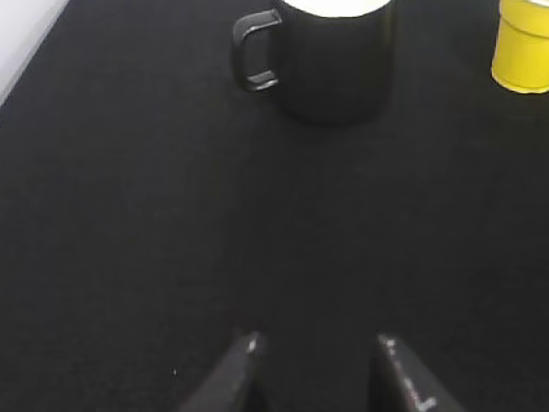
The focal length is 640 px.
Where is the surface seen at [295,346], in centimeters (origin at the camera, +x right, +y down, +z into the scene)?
(1.1, 7.0, 31.6)

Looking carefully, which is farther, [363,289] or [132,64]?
[132,64]

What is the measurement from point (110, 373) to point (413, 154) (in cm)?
22.5

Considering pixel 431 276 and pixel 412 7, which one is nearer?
pixel 431 276

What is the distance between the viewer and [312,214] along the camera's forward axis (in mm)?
375

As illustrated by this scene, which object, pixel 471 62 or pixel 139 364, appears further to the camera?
pixel 471 62

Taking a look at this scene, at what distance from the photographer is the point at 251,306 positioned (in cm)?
33.2

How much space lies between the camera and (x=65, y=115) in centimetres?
44.2

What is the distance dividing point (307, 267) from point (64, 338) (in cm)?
12.9

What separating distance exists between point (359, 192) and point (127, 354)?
0.163m

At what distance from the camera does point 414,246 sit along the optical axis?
0.356 m

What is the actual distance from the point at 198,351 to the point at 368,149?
0.575 feet

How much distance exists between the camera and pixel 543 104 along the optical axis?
441mm

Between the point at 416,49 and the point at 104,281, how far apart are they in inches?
11.59

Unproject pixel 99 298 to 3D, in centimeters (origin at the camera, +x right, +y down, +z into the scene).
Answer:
(-9.2, 4.9, 33.9)

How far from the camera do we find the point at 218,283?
0.343 metres

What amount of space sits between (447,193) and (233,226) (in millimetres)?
131

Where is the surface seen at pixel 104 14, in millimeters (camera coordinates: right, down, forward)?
(-138, -156, 531)

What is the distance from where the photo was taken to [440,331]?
0.319 meters

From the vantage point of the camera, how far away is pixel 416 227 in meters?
0.366

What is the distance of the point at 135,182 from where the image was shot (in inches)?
15.62
